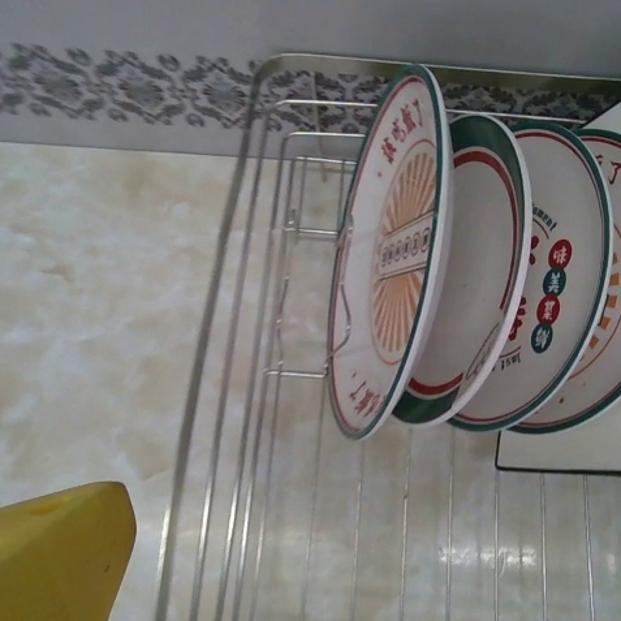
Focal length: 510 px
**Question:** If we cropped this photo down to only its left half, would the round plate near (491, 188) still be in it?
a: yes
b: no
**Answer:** b

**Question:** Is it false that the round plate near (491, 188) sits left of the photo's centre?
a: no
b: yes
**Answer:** b

